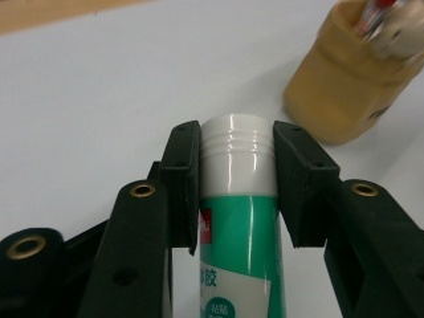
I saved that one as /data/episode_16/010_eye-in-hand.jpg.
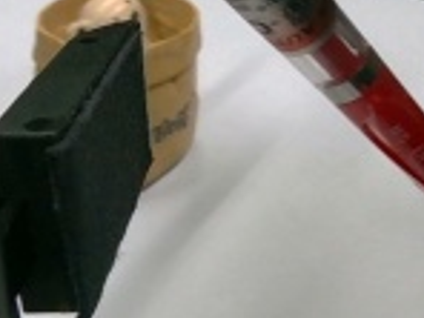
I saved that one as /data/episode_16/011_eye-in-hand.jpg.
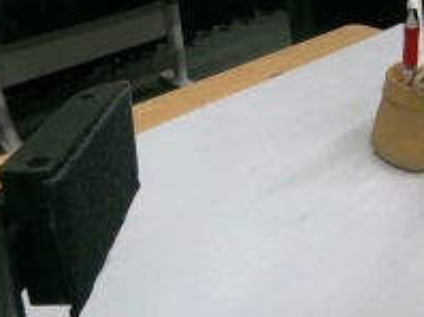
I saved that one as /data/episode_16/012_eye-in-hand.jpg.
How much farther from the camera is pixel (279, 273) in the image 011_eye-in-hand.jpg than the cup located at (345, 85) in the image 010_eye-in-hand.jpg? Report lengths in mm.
89 mm
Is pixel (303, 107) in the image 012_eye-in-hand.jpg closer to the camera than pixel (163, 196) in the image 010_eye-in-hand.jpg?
no
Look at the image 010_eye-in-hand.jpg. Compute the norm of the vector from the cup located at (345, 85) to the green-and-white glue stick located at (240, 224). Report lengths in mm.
139 mm
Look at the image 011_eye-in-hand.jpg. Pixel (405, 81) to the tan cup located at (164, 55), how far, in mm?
193 mm
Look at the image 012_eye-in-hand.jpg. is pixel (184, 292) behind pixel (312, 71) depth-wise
no
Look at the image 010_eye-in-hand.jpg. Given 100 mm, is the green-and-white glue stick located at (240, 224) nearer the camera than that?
yes
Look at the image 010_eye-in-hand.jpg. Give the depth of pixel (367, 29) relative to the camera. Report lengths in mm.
158 mm
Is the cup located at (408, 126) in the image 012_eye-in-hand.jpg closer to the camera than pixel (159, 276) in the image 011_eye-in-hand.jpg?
no
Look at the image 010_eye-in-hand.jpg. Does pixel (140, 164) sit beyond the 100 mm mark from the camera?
yes
